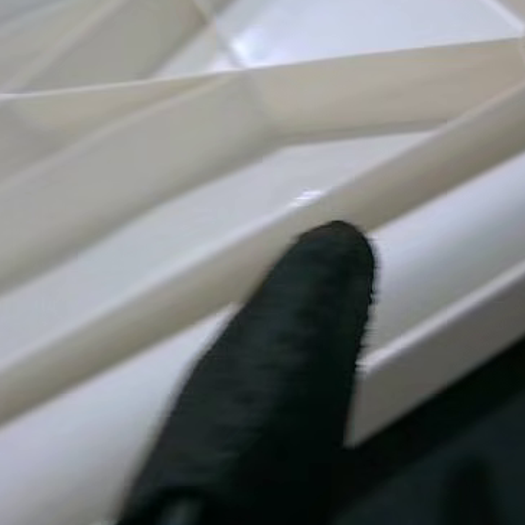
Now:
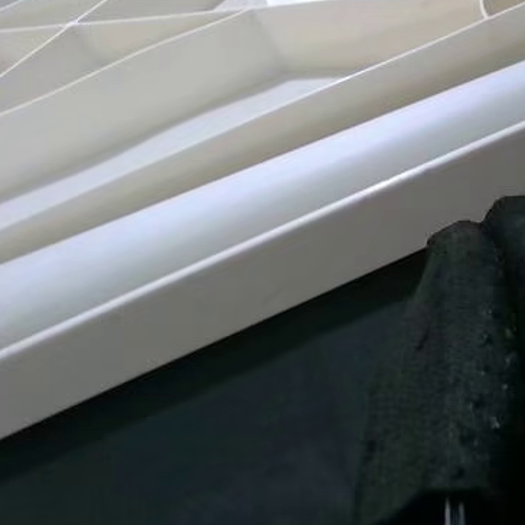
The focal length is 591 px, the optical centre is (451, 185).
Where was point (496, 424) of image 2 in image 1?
on the gripper
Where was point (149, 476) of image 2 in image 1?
out of view
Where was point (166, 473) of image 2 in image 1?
out of view
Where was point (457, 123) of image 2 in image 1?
out of view
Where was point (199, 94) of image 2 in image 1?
[182, 175]
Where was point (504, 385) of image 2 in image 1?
on the gripper
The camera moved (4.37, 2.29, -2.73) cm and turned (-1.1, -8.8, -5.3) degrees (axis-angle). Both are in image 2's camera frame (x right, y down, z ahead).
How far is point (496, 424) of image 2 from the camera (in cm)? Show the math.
In image 1: it moves with the camera, so can't triangulate
Estimated depth ~ 5.5 cm
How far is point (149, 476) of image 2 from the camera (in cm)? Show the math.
In image 1: out of view, so can't triangulate
Estimated depth ~ 15.9 cm
